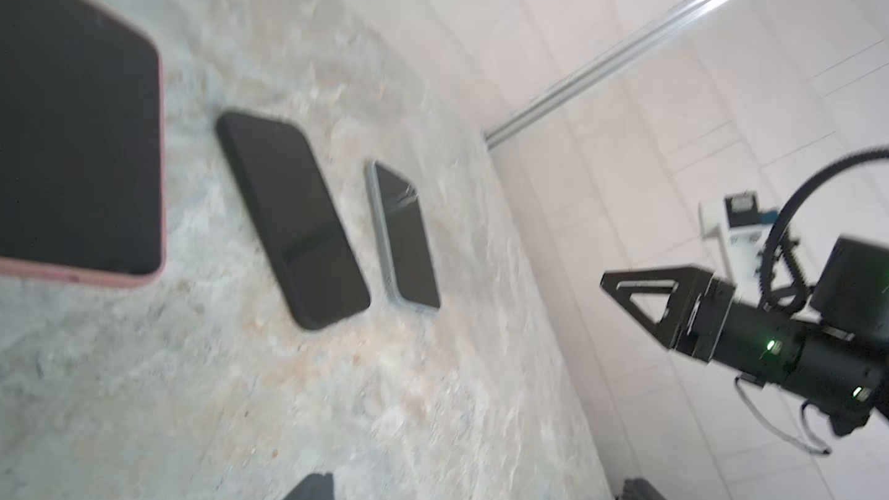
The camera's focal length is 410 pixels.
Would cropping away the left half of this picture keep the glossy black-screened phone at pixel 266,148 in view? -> no
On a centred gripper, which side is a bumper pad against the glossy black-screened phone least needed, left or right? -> right
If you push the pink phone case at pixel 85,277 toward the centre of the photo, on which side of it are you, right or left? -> left
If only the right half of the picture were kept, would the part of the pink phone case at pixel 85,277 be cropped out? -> yes
